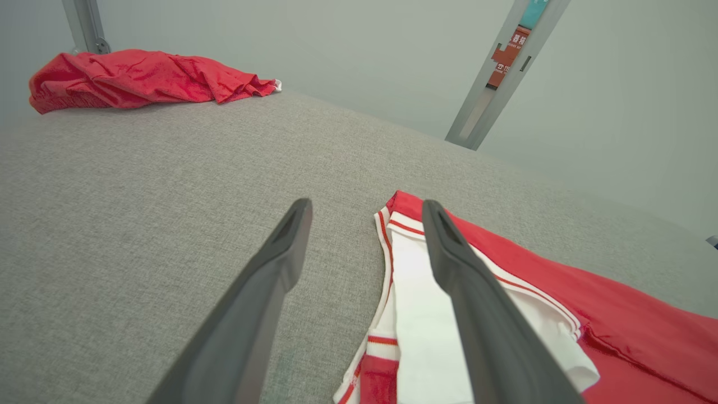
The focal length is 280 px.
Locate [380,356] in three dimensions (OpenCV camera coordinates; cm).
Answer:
(1.3, 10.0, 16.6)

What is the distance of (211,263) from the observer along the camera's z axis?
0.189 metres

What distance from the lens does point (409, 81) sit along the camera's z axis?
674mm

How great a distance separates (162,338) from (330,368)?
0.326 ft

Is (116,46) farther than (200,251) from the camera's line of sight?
Yes

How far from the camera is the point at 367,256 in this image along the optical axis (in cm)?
22.2

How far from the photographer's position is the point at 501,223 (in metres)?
0.297

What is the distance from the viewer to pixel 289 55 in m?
0.671

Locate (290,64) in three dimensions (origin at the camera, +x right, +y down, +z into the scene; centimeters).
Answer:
(-17.0, -32.4, 68.5)

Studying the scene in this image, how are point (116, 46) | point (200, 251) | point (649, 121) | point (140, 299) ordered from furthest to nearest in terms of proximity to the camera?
point (116, 46), point (649, 121), point (200, 251), point (140, 299)

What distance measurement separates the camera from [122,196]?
209mm

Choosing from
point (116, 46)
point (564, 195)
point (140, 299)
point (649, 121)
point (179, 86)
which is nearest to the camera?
point (140, 299)

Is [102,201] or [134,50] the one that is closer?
[102,201]

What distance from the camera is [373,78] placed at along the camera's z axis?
0.680 m

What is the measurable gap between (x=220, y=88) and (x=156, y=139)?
11.5cm

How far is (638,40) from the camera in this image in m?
0.548

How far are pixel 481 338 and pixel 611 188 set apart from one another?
1009mm

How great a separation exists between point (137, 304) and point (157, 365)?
0.129 feet

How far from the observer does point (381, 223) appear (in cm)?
24.3

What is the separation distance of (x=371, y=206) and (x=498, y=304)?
203 millimetres

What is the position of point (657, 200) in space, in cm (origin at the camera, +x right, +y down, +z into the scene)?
(89.7, 2.1, 77.5)

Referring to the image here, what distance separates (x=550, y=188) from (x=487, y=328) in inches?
17.57
